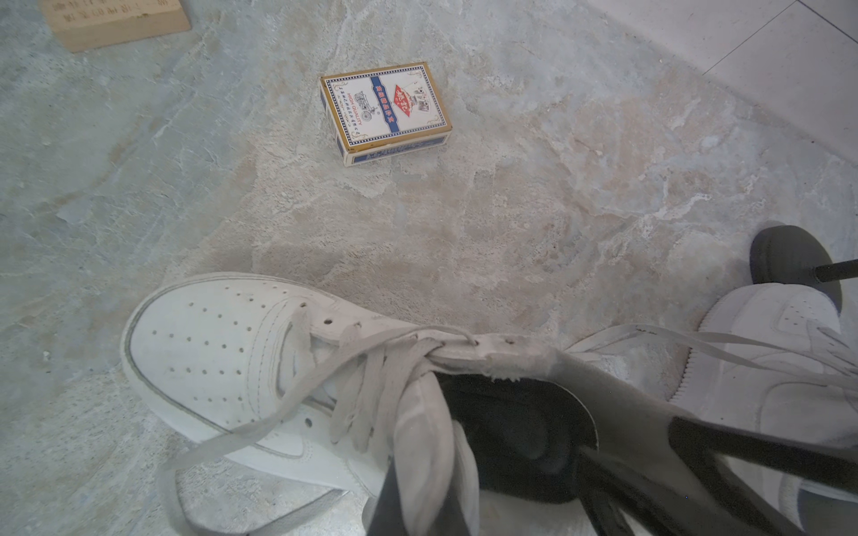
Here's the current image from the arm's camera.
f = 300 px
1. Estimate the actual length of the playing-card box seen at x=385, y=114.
About 8.6 centimetres.
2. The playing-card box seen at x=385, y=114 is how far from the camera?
The camera is 22.1 centimetres from the playing-card box seen at x=385, y=114.
